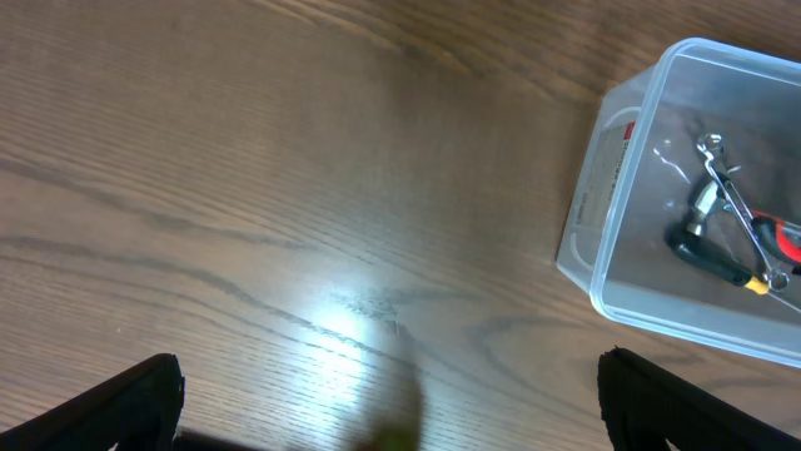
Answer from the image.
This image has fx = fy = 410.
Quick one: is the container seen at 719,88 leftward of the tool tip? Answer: no
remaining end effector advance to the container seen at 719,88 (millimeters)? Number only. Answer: 242
